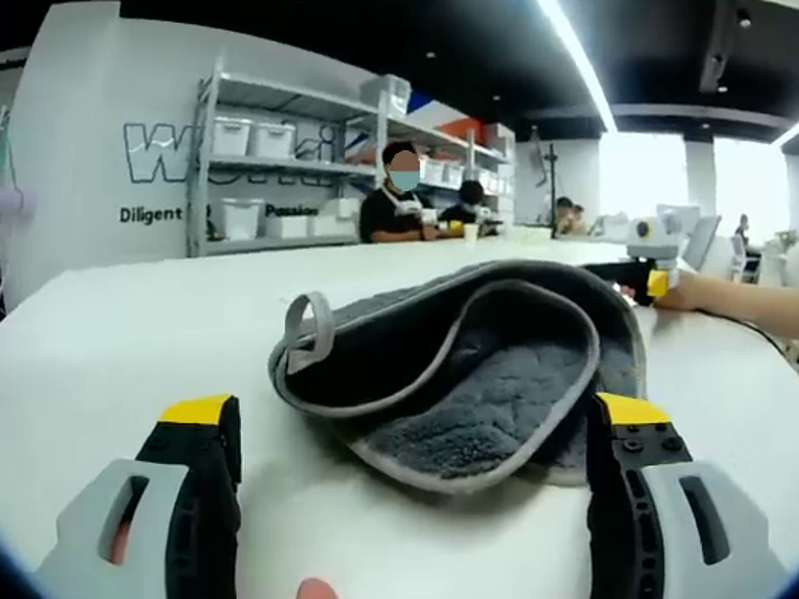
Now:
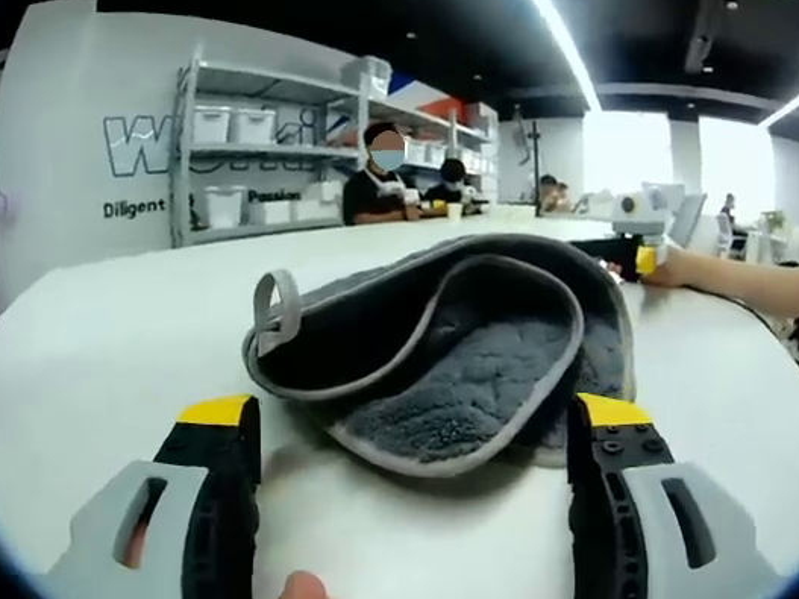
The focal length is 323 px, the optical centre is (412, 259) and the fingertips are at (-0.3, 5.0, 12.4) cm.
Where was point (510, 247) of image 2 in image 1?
[531, 274]
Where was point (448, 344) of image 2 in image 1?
[469, 366]
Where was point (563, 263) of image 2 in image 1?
[580, 288]
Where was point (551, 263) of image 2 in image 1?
[568, 288]
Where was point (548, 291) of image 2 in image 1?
[565, 316]
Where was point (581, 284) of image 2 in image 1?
[597, 309]
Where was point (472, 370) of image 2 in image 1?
[493, 392]
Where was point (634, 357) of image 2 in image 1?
[646, 381]
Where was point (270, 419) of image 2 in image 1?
[291, 433]
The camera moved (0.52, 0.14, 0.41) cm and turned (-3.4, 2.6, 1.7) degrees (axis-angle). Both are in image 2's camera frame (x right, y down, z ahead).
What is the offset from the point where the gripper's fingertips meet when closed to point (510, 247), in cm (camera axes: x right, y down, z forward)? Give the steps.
Same point in image 1: (531, 274)
Lens distortion: small
Corrected for the turn = (531, 274) rotated by (3.4, -2.6, -1.7) degrees = (515, 251)
Disparity in x = 515 - 510 = 5 px, too small to triangulate
Estimated depth ~ 17.6 cm
Right of the camera ~ 5.5 cm
Down from the camera ~ -0.7 cm
Offset = (right, down, depth) - fingertips = (5.5, -0.7, 17.6) - (-0.3, 5.0, 12.4) = (5.8, -5.7, 5.2) cm
Between the fingers? no
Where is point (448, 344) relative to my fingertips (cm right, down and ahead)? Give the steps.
Same point in image 1: (469, 366)
Lens distortion: small
Corrected for the turn = (469, 366) rotated by (3.4, -2.6, -1.7) degrees = (456, 343)
Disparity in x = 456 - 448 = 8 px, too small to triangulate
Estimated depth ~ 14.9 cm
Right of the camera ~ 1.7 cm
Down from the camera ~ 4.1 cm
Offset = (right, down, depth) - fingertips = (1.7, 4.1, 14.9) - (-0.3, 5.0, 12.4) = (2.0, -0.9, 2.5) cm
Between the fingers? no
